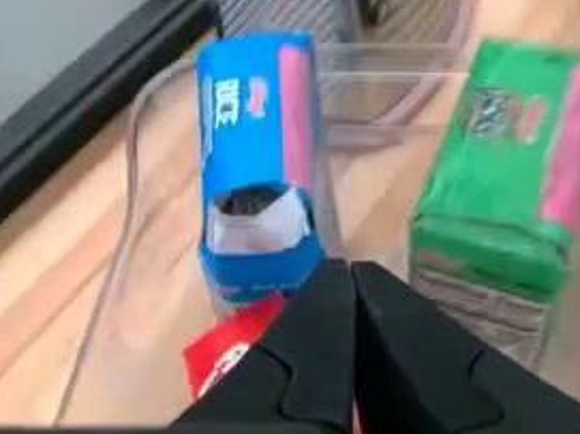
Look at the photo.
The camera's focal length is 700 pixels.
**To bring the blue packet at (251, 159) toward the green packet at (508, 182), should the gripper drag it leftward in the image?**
No

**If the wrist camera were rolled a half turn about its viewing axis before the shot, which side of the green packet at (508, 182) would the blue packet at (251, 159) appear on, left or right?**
Right

